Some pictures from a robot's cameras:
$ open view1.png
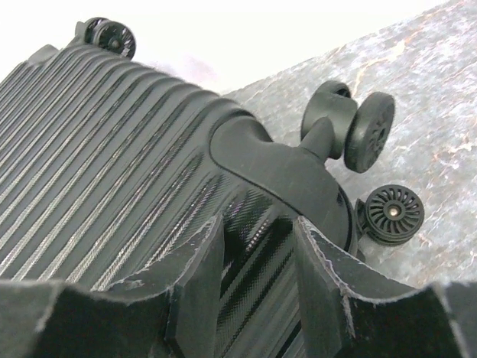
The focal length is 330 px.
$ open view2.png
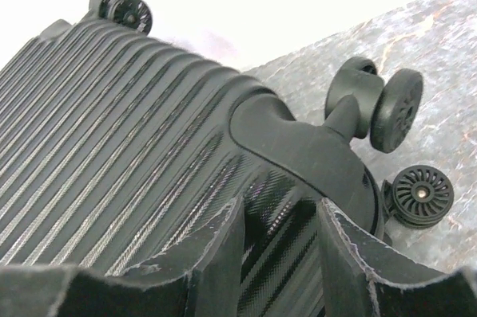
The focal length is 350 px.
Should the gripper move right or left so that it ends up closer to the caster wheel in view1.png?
left

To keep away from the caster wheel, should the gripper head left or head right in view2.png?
right

